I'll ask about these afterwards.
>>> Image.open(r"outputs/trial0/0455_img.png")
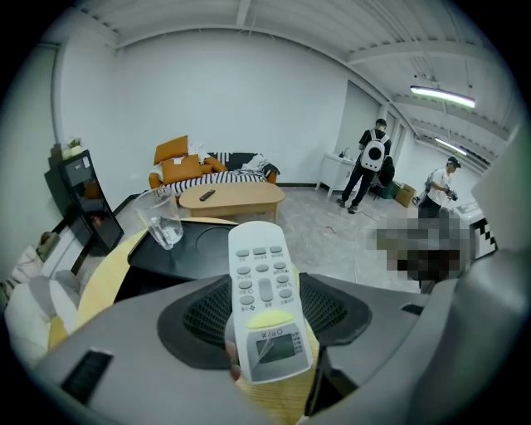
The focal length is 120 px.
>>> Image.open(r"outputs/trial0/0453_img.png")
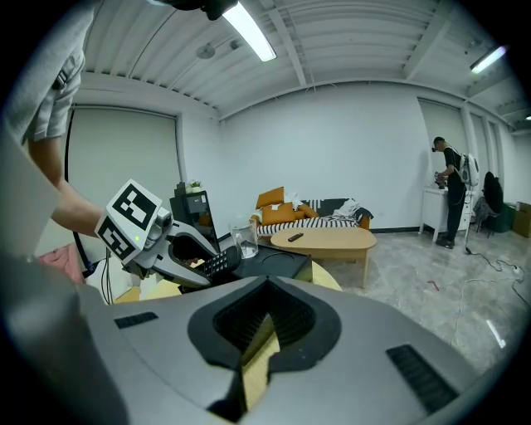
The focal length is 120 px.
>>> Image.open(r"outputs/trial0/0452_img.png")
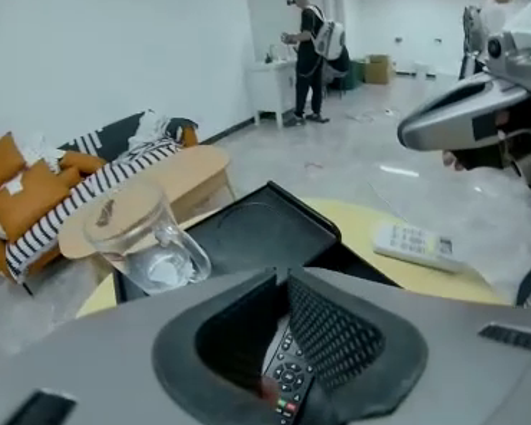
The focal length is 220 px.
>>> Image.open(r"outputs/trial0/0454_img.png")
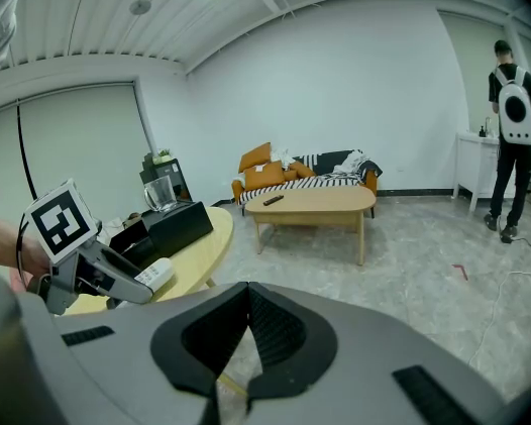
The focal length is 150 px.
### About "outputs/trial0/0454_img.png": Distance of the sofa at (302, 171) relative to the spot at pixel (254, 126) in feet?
3.4 ft

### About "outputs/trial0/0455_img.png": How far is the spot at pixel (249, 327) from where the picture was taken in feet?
0.2 ft

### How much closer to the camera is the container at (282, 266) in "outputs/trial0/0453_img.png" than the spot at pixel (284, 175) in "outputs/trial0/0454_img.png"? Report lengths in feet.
5.6 ft

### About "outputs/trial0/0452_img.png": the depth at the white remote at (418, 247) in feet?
0.9 ft

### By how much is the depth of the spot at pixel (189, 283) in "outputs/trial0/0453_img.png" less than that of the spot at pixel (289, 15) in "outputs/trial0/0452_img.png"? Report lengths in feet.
8.4 ft

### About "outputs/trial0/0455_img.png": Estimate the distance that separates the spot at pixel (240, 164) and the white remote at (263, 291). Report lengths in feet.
7.0 ft

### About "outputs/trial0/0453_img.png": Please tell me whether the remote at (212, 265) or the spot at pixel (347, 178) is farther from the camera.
the spot at pixel (347, 178)

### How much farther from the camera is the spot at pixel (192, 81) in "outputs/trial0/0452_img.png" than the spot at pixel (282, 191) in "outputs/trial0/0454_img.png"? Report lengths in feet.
1.9 ft

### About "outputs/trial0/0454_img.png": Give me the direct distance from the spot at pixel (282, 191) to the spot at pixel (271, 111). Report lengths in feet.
4.5 ft

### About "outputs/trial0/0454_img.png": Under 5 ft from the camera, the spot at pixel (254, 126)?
no

